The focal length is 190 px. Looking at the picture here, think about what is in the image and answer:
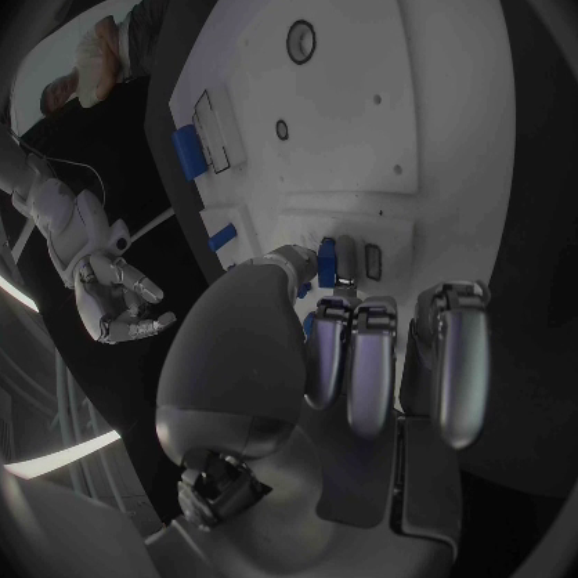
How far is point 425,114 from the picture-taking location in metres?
0.06

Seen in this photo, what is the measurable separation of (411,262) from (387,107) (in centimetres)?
7.3

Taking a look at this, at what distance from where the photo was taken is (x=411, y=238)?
0.304 ft

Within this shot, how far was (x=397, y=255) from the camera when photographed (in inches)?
4.09

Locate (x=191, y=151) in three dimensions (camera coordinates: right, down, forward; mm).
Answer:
(-128, -141, 201)

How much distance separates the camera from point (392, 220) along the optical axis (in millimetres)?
99

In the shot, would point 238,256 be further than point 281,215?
Yes

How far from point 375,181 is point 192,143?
22.7 centimetres

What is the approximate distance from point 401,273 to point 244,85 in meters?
0.17

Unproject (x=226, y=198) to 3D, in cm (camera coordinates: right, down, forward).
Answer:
(-8.7, -9.9, 23.9)

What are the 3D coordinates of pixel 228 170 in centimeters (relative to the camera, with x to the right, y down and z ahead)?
(-7.3, -11.2, 20.2)

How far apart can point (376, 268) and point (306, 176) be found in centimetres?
7.2

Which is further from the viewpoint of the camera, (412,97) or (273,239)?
(273,239)

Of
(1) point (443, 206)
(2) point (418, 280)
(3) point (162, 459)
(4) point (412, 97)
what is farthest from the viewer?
(3) point (162, 459)

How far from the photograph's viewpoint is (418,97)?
0.190ft

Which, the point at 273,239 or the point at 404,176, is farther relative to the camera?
the point at 273,239

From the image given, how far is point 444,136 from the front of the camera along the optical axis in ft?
0.19

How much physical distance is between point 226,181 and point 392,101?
20.6cm

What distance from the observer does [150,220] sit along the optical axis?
3.541 feet

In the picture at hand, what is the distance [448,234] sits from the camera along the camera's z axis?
0.266 feet

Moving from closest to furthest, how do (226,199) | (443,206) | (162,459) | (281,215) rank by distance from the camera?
(443,206), (281,215), (226,199), (162,459)

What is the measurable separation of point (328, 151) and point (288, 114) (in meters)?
0.04

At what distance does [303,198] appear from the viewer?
146 millimetres
